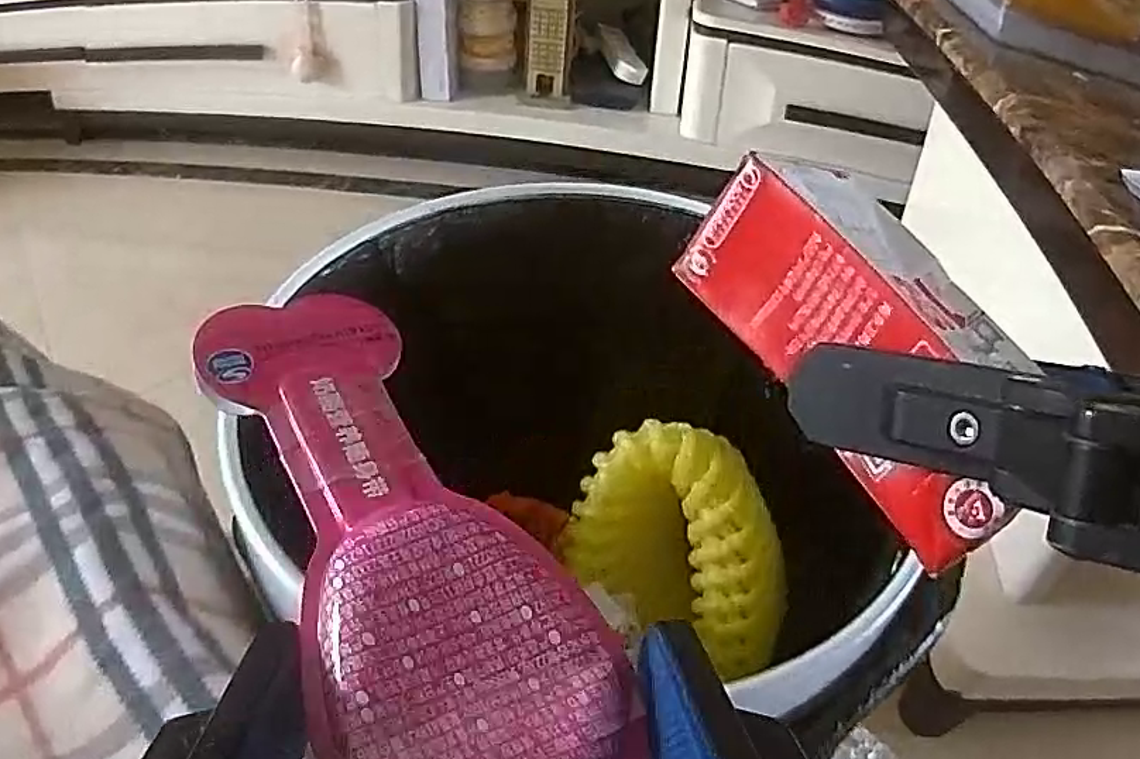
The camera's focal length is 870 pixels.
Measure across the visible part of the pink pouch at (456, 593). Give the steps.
Actual span ≈ 3.7 cm
Edge pixels: (298, 641), (559, 562)
Span in the image = sqrt((559 - 298)^2 + (641 - 562)^2) = 273 px
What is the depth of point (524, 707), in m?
0.11
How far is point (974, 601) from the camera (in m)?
0.65
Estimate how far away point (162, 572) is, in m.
0.20
